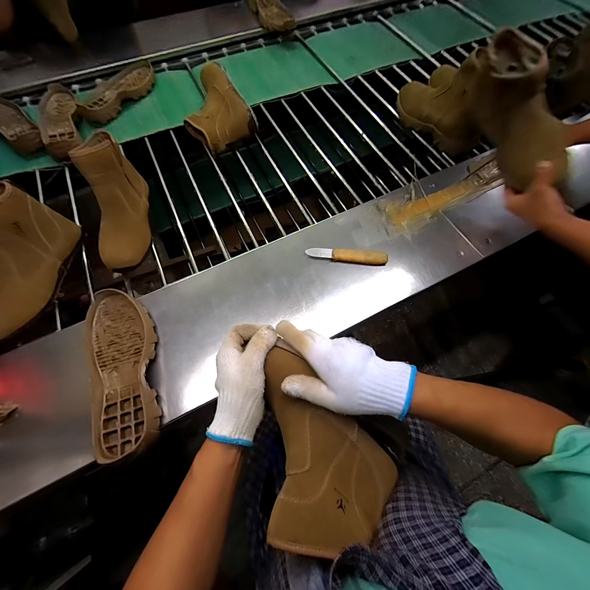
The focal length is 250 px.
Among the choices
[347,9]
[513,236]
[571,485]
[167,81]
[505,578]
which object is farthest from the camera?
[347,9]

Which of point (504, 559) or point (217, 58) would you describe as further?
point (217, 58)

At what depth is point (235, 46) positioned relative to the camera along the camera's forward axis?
0.891 m

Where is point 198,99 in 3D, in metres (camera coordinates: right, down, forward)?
(-0.300, -0.609, 0.794)

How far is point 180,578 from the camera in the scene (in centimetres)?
24.8

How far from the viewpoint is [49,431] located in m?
0.512

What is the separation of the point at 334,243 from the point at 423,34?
42.70 inches

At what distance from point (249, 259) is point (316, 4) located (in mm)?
1202

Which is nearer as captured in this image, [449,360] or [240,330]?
[240,330]

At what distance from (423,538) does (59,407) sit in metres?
0.691

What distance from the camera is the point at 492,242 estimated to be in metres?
0.542

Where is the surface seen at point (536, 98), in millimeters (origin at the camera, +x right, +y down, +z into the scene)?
(405, -329, 428)

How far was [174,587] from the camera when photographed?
0.801 ft

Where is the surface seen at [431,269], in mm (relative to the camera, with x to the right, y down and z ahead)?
(276, -52, 516)

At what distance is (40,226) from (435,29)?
1.483 m

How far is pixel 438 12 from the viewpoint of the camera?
102.2cm

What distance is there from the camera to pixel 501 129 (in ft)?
1.601

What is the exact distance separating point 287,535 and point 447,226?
601mm

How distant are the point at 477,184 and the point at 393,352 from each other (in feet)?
2.513

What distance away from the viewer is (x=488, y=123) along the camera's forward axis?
0.511 m

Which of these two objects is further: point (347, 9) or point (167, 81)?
point (347, 9)

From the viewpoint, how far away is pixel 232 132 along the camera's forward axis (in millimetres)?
673

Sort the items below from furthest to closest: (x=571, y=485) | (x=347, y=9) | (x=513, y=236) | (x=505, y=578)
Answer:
(x=347, y=9) > (x=513, y=236) > (x=571, y=485) > (x=505, y=578)
